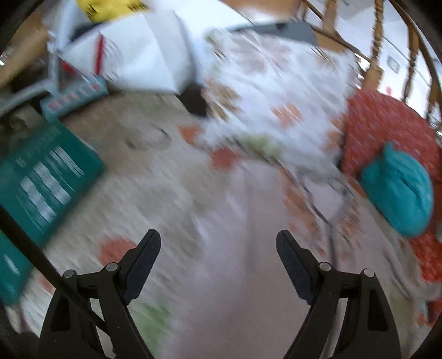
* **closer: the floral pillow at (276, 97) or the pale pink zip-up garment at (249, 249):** pale pink zip-up garment
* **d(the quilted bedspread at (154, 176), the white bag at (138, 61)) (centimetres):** 39.6
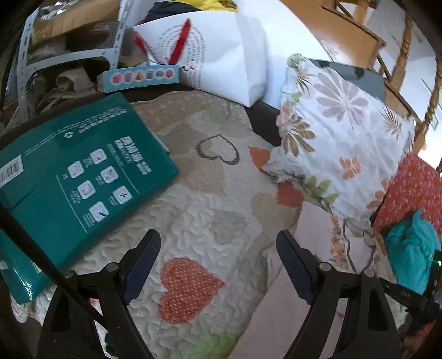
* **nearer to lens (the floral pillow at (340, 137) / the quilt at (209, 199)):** quilt
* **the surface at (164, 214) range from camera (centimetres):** 24.8
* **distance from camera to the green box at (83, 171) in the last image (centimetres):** 17.6
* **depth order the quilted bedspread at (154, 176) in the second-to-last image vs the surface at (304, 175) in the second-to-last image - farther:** surface at (304, 175) in the second-to-last image
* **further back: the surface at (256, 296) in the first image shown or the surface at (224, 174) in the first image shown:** surface at (224, 174) in the first image shown
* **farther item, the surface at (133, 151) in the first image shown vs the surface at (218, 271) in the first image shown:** surface at (133, 151) in the first image shown
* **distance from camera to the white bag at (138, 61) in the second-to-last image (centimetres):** 38.0
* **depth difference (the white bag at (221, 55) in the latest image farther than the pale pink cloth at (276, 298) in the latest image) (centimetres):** 17.3
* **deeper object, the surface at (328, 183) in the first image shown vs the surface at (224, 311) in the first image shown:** surface at (328, 183) in the first image shown
